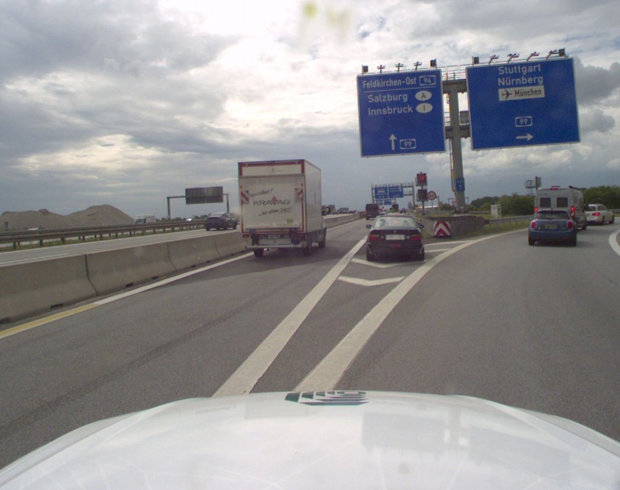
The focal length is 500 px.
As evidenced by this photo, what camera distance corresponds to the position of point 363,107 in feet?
110

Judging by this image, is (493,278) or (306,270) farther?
(306,270)

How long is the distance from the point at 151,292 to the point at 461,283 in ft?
20.1

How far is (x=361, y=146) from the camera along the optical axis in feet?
110

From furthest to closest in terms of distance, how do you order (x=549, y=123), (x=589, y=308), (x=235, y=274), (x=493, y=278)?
(x=549, y=123) > (x=235, y=274) > (x=493, y=278) > (x=589, y=308)

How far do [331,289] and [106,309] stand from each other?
3.97 metres

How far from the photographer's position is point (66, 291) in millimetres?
8935

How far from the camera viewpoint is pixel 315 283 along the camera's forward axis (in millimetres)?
10442

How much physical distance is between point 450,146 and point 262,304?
29.6 m

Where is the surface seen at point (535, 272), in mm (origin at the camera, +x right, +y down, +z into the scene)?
(5179, 604, 11306)

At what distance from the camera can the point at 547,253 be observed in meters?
16.0

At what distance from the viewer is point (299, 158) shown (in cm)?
1504

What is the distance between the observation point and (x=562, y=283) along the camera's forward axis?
953 centimetres

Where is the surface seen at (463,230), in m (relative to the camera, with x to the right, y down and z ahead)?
(8.00, -0.79, 25.60)

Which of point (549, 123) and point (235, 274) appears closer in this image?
point (235, 274)

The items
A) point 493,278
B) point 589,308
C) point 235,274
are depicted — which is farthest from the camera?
point 235,274

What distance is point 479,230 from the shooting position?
27.2 meters

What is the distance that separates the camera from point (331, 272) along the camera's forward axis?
481 inches

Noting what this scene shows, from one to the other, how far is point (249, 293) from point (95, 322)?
3.03m

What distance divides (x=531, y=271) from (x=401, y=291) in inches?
169

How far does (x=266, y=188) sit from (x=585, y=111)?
1007 inches

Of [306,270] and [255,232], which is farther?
[255,232]

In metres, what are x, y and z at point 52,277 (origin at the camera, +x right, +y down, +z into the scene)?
(-4.42, 0.53, 8.71)
